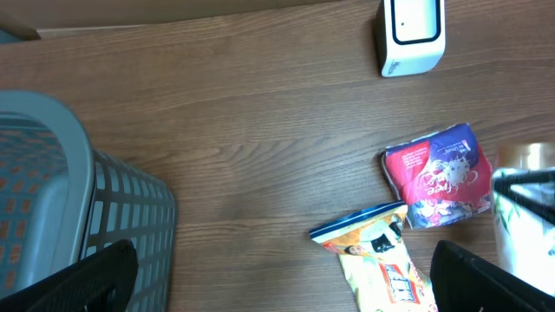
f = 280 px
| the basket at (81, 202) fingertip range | 0.17 m |
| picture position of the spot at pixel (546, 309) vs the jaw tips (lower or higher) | lower |
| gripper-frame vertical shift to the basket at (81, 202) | down 0.04 m |
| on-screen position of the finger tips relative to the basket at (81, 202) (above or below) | below |
